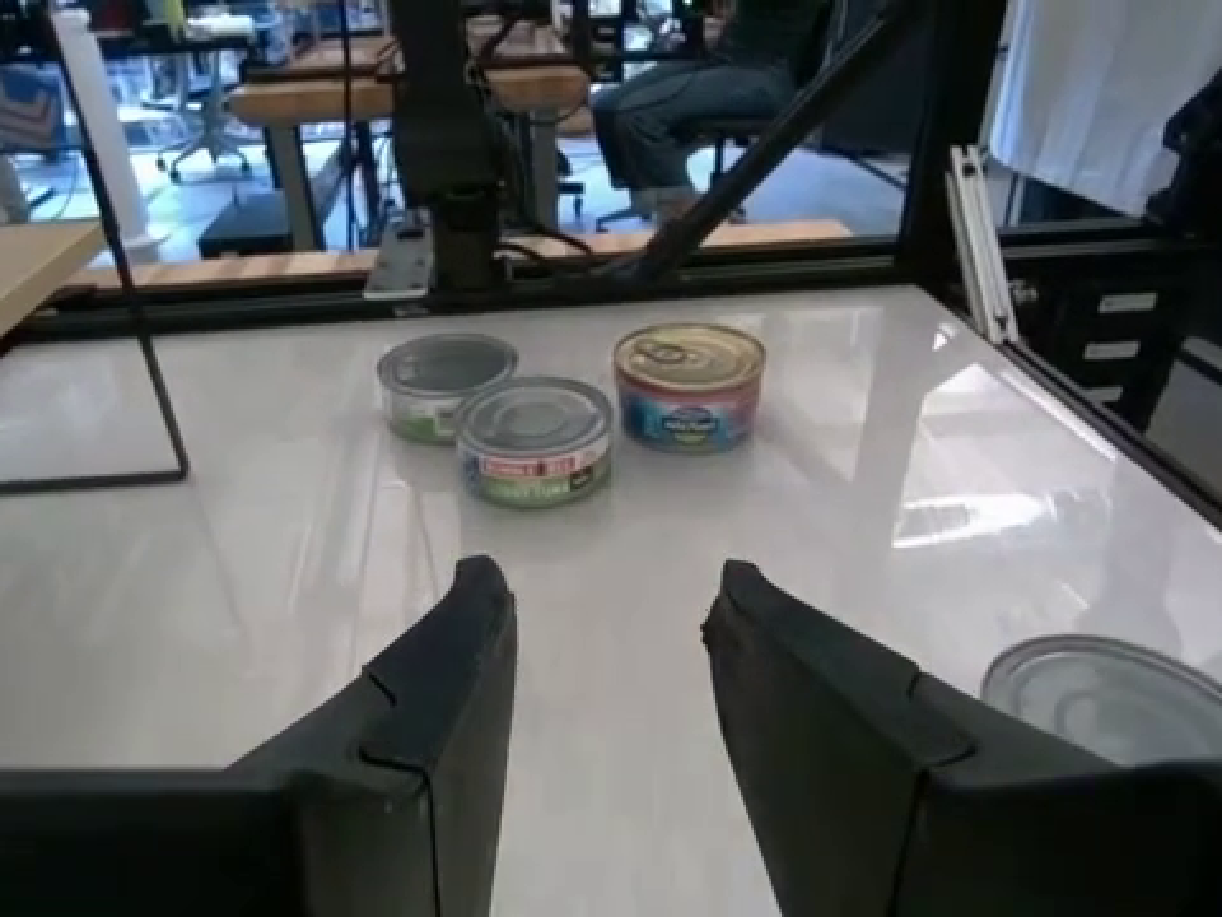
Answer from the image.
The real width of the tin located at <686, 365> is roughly 8 centimetres.
